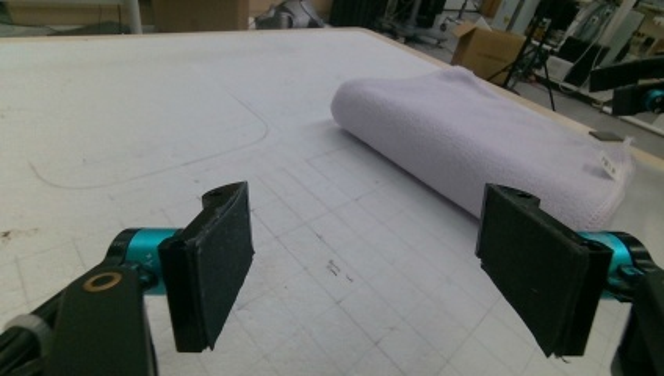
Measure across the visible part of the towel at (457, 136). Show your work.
Physical span ≈ 18.9 cm
Edge pixels: (340, 86), (618, 206)
Apparent span = √((618 − 340)² + (206 − 86)²) = 303 px
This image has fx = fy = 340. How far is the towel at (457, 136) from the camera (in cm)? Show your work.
Distance from the camera = focal length × physical span / apparent span = 340 × 18.9 / 303 = 21.2 cm
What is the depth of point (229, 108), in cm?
27.6
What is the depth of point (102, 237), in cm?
15.8
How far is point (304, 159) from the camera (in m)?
0.240
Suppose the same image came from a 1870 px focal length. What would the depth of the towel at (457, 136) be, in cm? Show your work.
Distance from the camera = focal length × physical span / apparent span = 1870 × 18.9 / 303 = 116.6 cm
